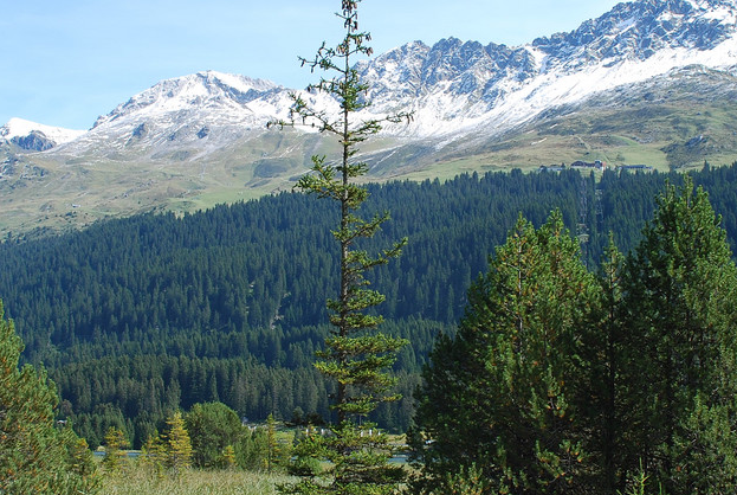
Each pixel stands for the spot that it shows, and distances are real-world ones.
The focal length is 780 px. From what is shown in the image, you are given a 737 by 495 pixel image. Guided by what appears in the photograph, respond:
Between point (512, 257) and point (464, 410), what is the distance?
12.3 feet

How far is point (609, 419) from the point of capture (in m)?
16.6

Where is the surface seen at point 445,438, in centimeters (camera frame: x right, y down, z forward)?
(176, 436, 1770)

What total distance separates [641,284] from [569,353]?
7.11 feet

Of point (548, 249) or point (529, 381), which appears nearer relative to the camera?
point (529, 381)

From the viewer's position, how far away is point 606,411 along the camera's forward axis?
16877 millimetres

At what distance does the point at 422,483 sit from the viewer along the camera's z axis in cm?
1720

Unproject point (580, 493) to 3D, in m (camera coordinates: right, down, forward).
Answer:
(4.49, 5.19, 16.38)

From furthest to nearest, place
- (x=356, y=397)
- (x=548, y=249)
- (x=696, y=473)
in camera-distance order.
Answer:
(x=548, y=249) → (x=356, y=397) → (x=696, y=473)

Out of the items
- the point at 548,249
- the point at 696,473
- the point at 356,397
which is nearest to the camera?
the point at 696,473

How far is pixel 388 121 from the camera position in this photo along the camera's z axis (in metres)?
19.1

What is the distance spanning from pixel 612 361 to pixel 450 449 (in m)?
4.11

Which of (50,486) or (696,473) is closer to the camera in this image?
(696,473)

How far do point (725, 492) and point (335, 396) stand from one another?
801 centimetres

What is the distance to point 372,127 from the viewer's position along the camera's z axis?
17.4m

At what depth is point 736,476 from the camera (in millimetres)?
14677

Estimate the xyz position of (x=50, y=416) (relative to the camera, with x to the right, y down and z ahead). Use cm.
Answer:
(-772, 410, 1901)

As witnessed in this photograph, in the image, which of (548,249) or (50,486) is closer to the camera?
(50,486)

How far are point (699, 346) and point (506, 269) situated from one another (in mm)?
4557

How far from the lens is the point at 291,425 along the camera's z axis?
55.0ft

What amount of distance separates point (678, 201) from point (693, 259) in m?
1.29

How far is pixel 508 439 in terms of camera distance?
55.4ft

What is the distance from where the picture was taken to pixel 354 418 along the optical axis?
17485 mm
